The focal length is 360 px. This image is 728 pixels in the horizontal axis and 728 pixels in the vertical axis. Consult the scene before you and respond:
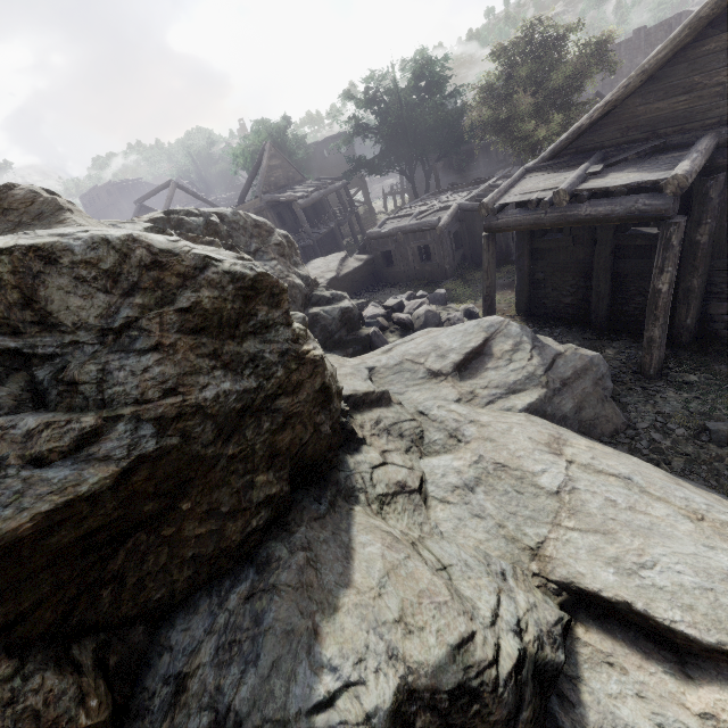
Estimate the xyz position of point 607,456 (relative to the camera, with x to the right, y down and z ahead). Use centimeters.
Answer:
(425, 162, 634)

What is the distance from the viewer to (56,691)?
2.43 meters

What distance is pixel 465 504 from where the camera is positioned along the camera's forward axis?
18.2ft

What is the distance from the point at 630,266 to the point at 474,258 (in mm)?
9951

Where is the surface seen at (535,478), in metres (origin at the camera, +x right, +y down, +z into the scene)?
(2.64, 1.76, 5.61)

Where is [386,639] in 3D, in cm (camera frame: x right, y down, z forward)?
(19, 236, 312)

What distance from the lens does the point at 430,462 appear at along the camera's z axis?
255 inches

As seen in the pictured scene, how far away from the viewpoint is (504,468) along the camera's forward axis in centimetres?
588

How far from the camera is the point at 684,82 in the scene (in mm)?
8078

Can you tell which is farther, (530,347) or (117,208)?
(117,208)

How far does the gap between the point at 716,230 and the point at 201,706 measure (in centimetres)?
1283

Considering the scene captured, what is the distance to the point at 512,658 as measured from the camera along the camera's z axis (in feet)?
11.0

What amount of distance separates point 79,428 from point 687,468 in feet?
31.0

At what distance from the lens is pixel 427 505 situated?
227 inches

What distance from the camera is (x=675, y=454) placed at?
7.28m

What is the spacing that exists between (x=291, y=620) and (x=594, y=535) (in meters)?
3.87

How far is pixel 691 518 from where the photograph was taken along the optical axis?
190 inches

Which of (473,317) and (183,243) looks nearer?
(183,243)

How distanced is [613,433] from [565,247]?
6347 mm

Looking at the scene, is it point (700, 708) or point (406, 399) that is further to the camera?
point (406, 399)

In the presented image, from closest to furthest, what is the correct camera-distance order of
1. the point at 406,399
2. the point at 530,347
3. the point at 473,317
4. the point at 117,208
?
1. the point at 406,399
2. the point at 530,347
3. the point at 473,317
4. the point at 117,208

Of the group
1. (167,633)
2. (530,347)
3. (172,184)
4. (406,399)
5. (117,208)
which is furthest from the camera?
(117,208)

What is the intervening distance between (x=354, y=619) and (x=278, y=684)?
0.75 metres
